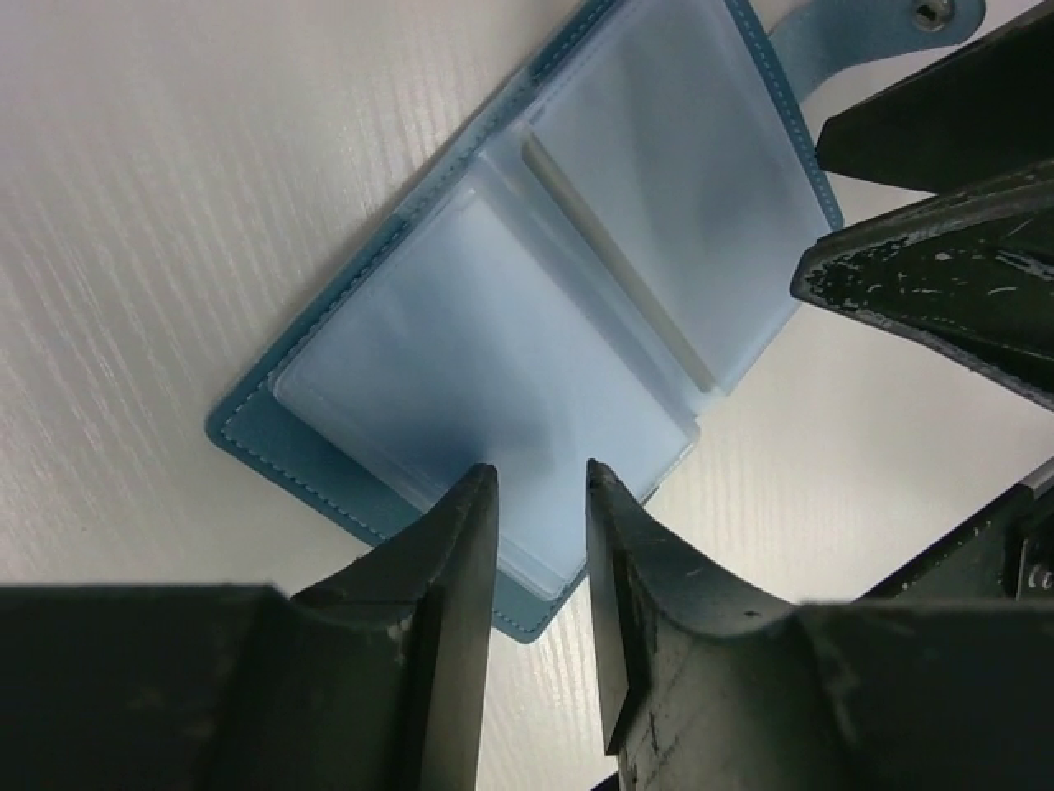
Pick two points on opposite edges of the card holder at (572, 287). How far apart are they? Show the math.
True size: about 15.8 cm
Edges: (364, 538), (766, 42)
Apparent size = sqrt((766 - 364)^2 + (538 - 42)^2) = 638 px
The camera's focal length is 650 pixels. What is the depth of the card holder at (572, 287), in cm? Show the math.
Distance from the camera = focal length * true size / apparent size = 650 * 15.8 / 638 = 16.1 cm
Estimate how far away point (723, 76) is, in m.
0.156
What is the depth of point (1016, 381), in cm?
12.6
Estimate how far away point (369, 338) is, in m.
0.127
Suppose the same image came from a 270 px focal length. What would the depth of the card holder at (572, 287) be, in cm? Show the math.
Distance from the camera = focal length * true size / apparent size = 270 * 15.8 / 638 = 6.7 cm
